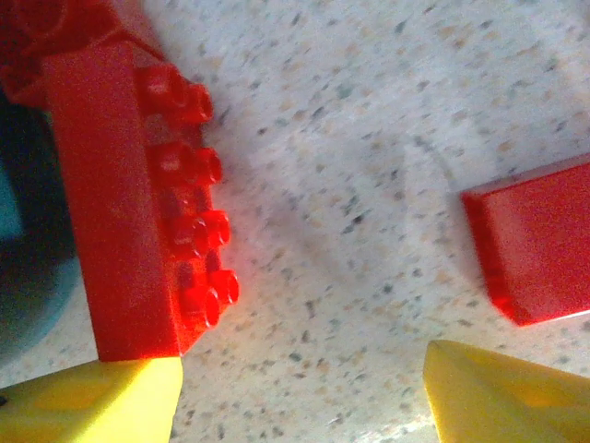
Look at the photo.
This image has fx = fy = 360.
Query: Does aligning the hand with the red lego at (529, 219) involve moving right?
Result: Yes
